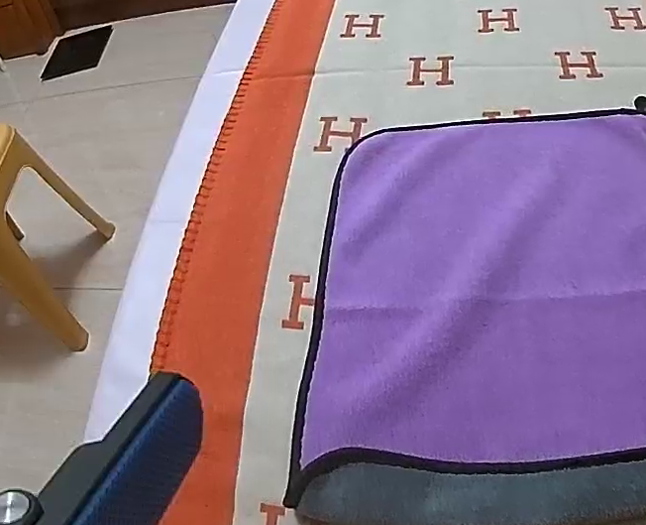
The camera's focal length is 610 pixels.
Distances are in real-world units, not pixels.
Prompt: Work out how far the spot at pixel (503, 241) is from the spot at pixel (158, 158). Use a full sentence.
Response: Going straight from the spot at pixel (503, 241) to the spot at pixel (158, 158) covers 142.8 centimeters.

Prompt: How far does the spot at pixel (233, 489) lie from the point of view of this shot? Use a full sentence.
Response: The range from the camera to the spot at pixel (233, 489) is 37.8 centimeters.

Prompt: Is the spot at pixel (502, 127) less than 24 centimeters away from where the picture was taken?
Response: Nope.

